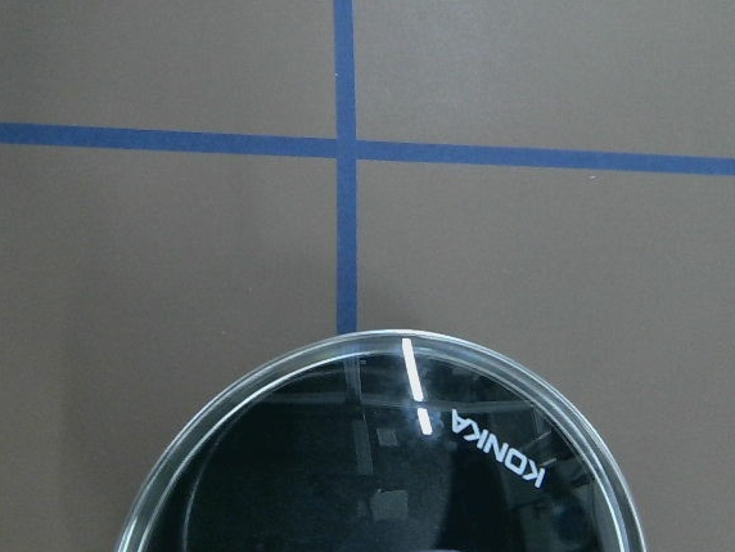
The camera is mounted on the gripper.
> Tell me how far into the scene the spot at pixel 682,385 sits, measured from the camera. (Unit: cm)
The depth is 31.2 centimeters.
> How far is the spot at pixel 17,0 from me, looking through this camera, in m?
It's about 0.279 meters away.
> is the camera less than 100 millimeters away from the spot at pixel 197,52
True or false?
False
